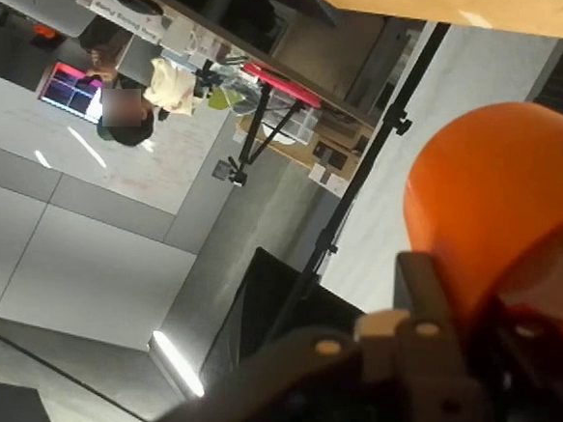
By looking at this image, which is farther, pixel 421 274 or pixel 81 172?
pixel 81 172

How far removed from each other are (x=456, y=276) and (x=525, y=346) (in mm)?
28

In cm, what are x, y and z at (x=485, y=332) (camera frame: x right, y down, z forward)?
(4.0, 2.4, 13.7)

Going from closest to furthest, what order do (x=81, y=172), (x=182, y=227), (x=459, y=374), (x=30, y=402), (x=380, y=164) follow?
(x=459, y=374) < (x=380, y=164) < (x=30, y=402) < (x=81, y=172) < (x=182, y=227)

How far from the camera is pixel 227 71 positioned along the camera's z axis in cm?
278.3

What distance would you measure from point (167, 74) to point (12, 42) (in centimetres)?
198.7

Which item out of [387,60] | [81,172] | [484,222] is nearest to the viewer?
[484,222]

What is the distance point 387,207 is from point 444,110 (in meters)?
0.317

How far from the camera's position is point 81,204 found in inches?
211.25

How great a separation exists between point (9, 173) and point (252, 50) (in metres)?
3.284

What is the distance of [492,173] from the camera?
0.158m

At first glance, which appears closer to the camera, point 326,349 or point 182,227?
point 326,349

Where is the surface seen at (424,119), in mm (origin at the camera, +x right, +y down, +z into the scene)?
(410, -263, 2019)

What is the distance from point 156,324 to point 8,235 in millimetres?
1469

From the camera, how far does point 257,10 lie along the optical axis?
9.616ft

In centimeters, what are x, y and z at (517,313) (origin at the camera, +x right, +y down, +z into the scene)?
(4.5, 2.0, 13.3)

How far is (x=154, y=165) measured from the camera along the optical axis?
5.494 m

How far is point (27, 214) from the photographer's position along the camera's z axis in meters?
5.233

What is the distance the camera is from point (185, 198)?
18.799ft

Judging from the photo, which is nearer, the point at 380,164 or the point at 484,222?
the point at 484,222

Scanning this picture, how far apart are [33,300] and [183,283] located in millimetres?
1203

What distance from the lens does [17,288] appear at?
212.65 inches

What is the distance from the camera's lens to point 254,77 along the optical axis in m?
2.811
